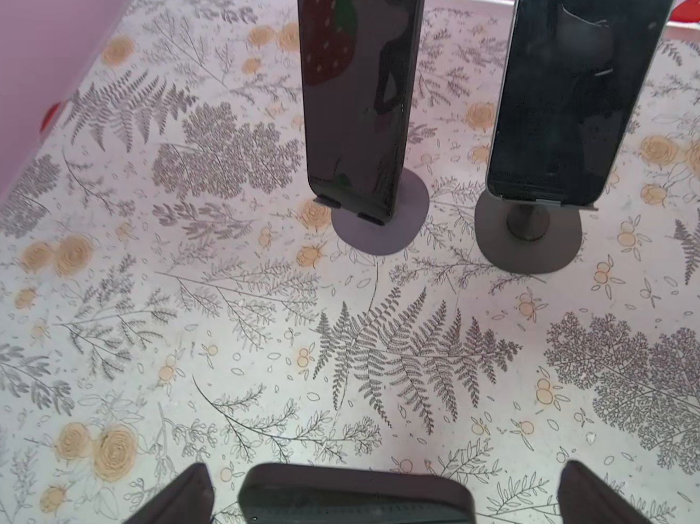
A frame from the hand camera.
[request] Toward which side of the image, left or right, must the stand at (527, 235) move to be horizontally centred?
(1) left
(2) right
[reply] (1)
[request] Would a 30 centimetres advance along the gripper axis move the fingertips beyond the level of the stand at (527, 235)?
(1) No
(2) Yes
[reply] (2)
